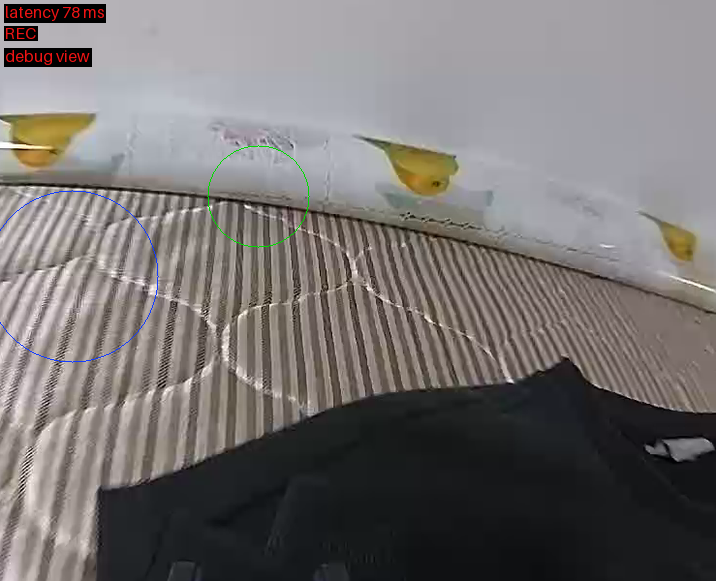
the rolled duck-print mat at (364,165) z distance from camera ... 39 centimetres
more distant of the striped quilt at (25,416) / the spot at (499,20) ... The spot at (499,20)
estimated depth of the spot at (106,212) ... 34 centimetres
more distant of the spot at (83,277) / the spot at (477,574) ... The spot at (83,277)
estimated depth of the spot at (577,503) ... 24 centimetres
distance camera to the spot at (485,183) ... 41 centimetres
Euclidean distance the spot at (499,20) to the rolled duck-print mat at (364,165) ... 14 centimetres
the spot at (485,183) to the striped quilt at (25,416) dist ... 33 centimetres
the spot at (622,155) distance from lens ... 44 centimetres
